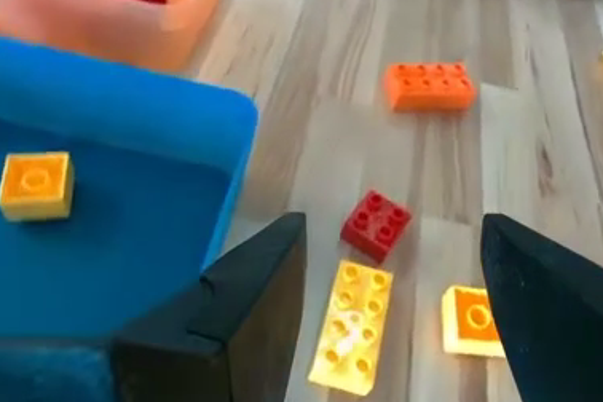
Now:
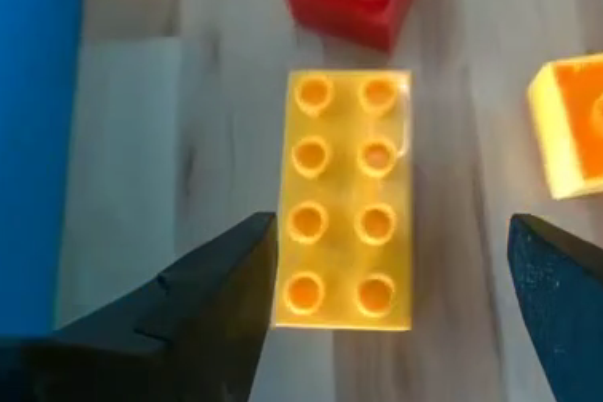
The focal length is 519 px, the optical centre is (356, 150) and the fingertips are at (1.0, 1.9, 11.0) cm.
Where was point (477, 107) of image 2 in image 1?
[417, 300]
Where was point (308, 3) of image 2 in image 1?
[355, 233]
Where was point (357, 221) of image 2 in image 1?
[360, 332]
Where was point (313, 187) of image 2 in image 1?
[343, 312]
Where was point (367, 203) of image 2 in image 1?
[365, 325]
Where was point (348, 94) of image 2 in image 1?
[366, 277]
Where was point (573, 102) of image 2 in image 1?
[459, 306]
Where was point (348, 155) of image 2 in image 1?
[361, 303]
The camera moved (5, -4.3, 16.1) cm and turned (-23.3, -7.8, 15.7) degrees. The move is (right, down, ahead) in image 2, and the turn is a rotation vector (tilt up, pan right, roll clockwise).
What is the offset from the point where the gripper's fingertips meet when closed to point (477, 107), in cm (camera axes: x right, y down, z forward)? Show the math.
Match in image 1: (417, 300)
Lens distortion: small
Without the rotation = (417, 300) rotated by (23.3, 7.8, -15.7) degrees = (498, 56)
Disparity in y = 56 - 107 = -51 px
Pixels from centre = 56 - 150 = -94 px
Depth = (focal length * move down - pixels from centre * move ahead) / disparity = (519 * (-4.3) - (-94) * 16.1) / (-51) = (-2231.7 - (-1513.4)) / (-51) = -718.3 / (-51) = 14.1 cm
Right of the camera = (x - centre x) * depth / focal length = (477 - 356) * 14.1 / 519 = 3.3 cm
Down from the camera = (y - centre y) * depth / focal length = (107 - 150) * 14.1 / 519 = -1.2 cm
Offset = (right, down, depth) - fingertips = (3.3, -1.2, 14.1) - (1.0, 1.9, 11.0) = (2.3, -3.1, 3.1) cm
Would closing now pinch that exact spot? no
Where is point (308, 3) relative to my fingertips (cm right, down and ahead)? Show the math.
Match in image 1: (355, 233)
Lens distortion: small
Without the rotation = (355, 233) rotated by (23.3, 7.8, -15.7) degrees = (420, 8)
Disparity in x = 420 - 308 = 112 px
Pixels from centre = 420 - 356 = 64 px
Depth = (focal length * move right - pixels from centre * move ahead) / disparity = (519 * 5 - 64 * 16.1) / 112 = (2595 - 1030.4) / 112 = 1564.6 / 112 = 14.0 cm
Right of the camera = (x - centre x) * depth / focal length = (308 - 356) * 14.0 / 519 = -1.3 cm
Down from the camera = (y - centre y) * depth / focal length = (3 - 150) * 14.0 / 519 = -4.0 cm
Offset = (right, down, depth) - fingertips = (-1.3, -4.0, 14.0) - (1.0, 1.9, 11.0) = (-2.3, -5.9, 3.0) cm
Would closing now pinch that exact spot? no
